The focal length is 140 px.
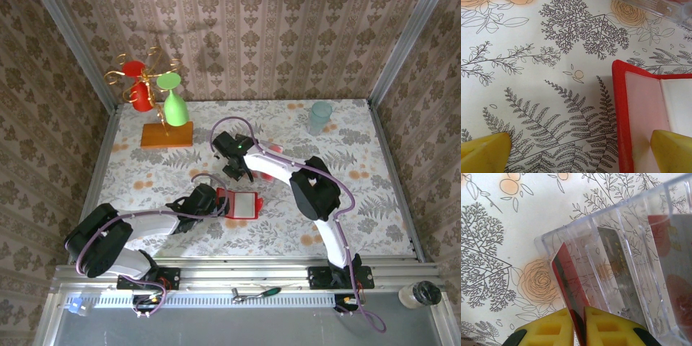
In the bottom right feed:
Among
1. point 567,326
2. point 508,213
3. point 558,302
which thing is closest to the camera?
point 567,326

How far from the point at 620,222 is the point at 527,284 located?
0.096 metres

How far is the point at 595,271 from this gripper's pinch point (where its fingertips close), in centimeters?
4.2

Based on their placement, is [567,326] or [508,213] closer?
[567,326]

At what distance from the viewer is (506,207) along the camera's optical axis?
10.5 centimetres

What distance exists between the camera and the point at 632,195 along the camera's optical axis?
131 millimetres

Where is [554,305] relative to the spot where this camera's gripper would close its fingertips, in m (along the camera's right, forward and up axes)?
(-0.022, 0.032, -0.005)

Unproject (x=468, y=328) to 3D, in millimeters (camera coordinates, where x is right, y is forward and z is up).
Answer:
(-85, 109, -54)

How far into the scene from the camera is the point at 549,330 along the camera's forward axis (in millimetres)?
72

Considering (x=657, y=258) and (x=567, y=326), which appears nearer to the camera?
(x=567, y=326)

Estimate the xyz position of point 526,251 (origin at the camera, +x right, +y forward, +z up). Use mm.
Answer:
(-41, 113, 6)

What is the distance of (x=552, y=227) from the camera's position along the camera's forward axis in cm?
11.6

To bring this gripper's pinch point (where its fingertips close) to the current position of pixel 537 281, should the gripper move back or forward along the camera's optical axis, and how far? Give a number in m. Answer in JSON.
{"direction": "forward", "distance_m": 0.025}

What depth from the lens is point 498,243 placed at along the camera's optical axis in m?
0.107

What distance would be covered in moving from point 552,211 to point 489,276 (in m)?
0.072

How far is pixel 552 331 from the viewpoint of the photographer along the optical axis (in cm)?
7.2

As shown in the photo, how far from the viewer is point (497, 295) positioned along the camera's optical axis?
0.366ft

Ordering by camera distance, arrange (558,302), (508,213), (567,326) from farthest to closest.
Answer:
(558,302) → (508,213) → (567,326)

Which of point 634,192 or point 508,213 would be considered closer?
point 508,213

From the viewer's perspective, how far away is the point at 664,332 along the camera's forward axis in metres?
0.142

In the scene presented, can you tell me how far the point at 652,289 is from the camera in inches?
5.33

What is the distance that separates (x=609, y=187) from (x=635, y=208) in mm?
30

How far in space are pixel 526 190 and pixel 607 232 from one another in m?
0.073

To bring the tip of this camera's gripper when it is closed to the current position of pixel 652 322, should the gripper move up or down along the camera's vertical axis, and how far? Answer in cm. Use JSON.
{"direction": "down", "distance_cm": 2.9}

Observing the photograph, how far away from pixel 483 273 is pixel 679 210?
18.8 centimetres

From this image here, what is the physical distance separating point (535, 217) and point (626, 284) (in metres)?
0.099

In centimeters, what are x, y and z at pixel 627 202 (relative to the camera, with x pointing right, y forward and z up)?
(4.6, 13.0, 5.2)
